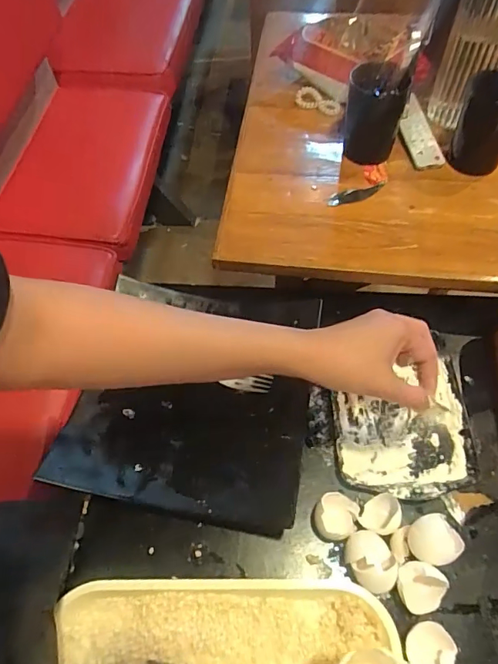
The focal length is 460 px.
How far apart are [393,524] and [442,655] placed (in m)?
0.103

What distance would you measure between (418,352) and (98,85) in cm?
113.4

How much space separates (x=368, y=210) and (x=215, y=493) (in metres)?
0.373

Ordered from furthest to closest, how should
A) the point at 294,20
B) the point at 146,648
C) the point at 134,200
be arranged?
the point at 134,200 → the point at 294,20 → the point at 146,648

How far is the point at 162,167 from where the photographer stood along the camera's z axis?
64.72 inches

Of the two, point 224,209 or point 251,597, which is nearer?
point 251,597

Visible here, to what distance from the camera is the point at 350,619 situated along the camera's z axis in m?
0.397

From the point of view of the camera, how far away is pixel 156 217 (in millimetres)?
1706

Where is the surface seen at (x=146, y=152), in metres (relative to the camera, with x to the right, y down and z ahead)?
(-0.279, -0.486, 1.250)

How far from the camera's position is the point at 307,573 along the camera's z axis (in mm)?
429

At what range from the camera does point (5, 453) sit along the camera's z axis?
72.1 cm

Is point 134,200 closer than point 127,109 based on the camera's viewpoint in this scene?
No

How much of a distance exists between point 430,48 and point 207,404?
539 mm

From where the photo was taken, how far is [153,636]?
0.397m

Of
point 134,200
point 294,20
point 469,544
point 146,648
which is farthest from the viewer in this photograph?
point 134,200

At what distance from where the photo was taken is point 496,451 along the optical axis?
0.478m

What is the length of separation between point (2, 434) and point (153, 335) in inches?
20.40

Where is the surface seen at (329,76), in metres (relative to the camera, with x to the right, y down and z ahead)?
(0.121, -0.384, 0.693)

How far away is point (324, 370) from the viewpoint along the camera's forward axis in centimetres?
36.3

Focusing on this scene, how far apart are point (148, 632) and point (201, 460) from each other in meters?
0.152

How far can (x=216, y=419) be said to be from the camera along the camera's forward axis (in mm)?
500

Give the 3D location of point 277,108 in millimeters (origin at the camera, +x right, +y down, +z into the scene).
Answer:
(43, -333, 686)

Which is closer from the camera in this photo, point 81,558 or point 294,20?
point 81,558
